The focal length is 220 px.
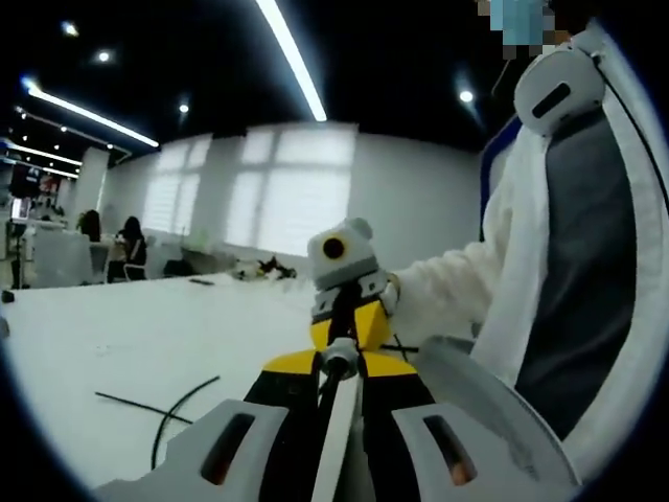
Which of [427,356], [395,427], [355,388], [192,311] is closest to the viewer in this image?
[395,427]

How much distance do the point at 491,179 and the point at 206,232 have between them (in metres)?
3.475

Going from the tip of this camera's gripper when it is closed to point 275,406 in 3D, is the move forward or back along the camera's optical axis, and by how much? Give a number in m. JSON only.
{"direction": "back", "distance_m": 0.057}

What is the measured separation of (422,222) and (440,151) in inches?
35.69

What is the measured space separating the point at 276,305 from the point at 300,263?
1.284 metres

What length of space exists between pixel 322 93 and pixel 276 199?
135.1 cm

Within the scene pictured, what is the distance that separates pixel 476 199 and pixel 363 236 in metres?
2.512

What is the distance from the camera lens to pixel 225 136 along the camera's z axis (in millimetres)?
2438

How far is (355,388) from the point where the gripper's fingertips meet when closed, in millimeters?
451

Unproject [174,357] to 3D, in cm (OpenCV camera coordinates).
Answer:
(-41.3, 26.1, 40.1)

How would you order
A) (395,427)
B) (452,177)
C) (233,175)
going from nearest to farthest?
1. (395,427)
2. (452,177)
3. (233,175)

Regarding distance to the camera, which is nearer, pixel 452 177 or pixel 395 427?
pixel 395 427

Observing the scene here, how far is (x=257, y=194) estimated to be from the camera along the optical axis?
239.4 cm

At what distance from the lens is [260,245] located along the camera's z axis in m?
2.398

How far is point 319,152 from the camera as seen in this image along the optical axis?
2327mm

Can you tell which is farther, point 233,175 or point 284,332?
point 233,175

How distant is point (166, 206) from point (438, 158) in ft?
12.212

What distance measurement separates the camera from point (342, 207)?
2309 millimetres

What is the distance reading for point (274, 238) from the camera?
2.383 metres

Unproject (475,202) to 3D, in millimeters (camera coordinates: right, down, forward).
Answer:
(1574, -590, 2127)

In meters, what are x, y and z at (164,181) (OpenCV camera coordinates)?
(-2.679, -1.127, 2.527)

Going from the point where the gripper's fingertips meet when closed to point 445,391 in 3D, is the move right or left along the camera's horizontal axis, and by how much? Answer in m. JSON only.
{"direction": "right", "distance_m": 0.133}

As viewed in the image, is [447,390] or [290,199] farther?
[290,199]

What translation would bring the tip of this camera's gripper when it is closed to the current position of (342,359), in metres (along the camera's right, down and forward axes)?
(-0.001, -0.002, -0.007)

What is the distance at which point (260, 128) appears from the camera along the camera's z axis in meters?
2.392

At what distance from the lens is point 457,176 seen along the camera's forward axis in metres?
2.154

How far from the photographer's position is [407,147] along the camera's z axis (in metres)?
2.216
